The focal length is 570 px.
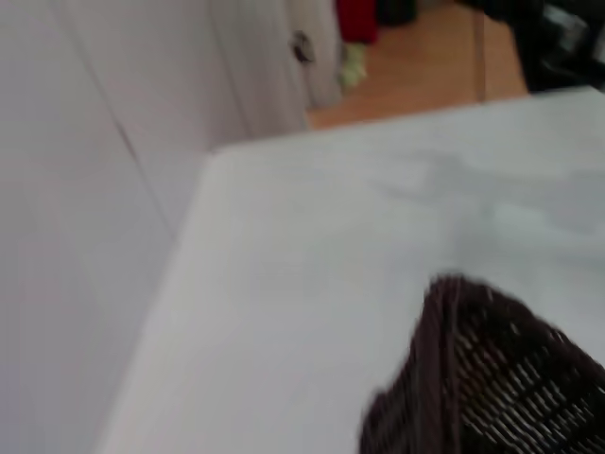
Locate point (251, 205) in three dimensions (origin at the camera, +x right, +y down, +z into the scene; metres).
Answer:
(-0.052, -0.028, 0.674)

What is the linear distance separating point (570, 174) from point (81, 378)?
0.491 meters

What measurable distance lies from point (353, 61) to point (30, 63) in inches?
82.94

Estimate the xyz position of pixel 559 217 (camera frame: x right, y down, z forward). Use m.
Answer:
(0.243, -0.012, 0.537)

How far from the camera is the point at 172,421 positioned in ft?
1.528

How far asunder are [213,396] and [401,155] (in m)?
0.358

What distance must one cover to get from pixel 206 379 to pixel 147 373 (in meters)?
0.059

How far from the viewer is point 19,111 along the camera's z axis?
423mm

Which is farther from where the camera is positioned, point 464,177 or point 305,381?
point 464,177

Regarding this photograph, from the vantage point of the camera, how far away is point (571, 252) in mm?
500

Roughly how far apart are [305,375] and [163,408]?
12.1 centimetres

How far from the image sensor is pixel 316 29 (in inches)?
81.89

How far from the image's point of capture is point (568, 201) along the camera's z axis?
551mm

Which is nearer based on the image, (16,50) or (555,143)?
(16,50)

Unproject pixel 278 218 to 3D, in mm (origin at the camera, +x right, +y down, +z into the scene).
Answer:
(-20, -12, 642)

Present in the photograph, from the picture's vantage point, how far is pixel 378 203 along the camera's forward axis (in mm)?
619

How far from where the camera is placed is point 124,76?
0.579m

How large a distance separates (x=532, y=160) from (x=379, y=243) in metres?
0.193

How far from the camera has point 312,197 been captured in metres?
0.658

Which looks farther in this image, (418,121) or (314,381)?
(418,121)

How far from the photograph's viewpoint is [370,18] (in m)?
2.445
